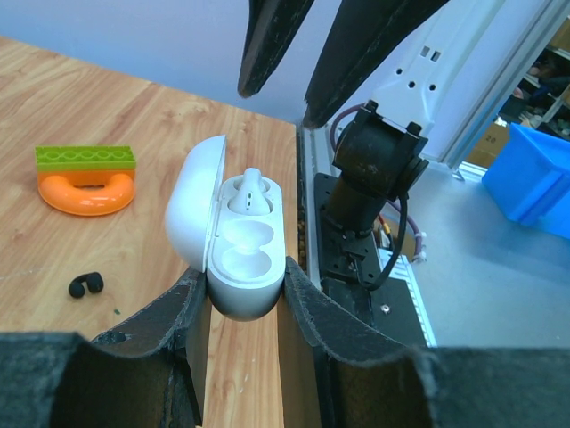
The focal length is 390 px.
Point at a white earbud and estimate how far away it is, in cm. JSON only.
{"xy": [247, 204], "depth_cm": 13.6}
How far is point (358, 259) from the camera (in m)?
0.431
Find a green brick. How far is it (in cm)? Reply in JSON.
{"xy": [71, 158], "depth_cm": 39.2}
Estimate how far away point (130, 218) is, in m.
0.391
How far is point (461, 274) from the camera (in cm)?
47.9
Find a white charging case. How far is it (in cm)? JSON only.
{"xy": [228, 242], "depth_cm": 12.2}
